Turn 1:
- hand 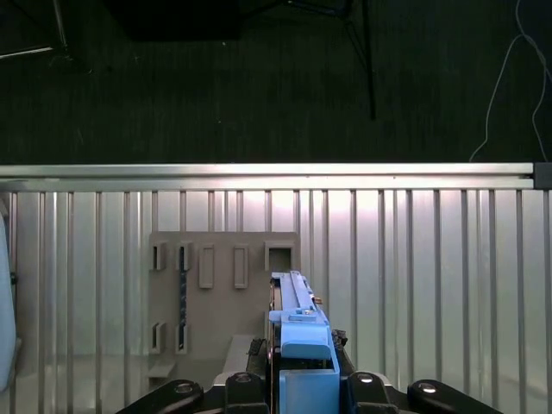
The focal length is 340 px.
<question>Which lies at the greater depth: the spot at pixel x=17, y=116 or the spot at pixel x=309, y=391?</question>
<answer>The spot at pixel x=17, y=116.</answer>
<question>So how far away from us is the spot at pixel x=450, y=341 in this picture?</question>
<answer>0.47 m.</answer>
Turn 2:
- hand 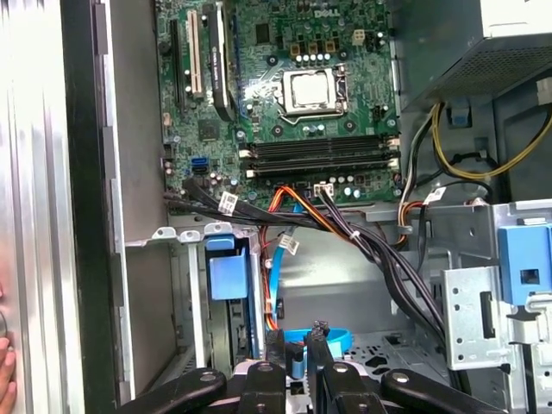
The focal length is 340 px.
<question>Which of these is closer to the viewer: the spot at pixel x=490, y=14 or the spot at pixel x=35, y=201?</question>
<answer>The spot at pixel x=490, y=14.</answer>
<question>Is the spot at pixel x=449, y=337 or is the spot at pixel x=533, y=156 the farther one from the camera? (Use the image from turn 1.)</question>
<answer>The spot at pixel x=533, y=156.</answer>
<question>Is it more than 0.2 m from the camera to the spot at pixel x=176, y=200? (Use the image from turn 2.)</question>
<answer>Yes.</answer>
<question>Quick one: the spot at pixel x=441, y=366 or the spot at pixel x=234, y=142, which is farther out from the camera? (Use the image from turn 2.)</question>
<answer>The spot at pixel x=234, y=142.</answer>
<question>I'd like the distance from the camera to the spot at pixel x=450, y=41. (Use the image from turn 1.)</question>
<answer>1.32 m.</answer>
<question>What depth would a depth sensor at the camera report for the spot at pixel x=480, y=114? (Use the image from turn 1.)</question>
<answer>1.31 m.</answer>
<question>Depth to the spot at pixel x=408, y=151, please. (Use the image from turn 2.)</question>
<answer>0.36 m.</answer>
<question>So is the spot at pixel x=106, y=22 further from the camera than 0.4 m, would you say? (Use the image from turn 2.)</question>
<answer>No.</answer>
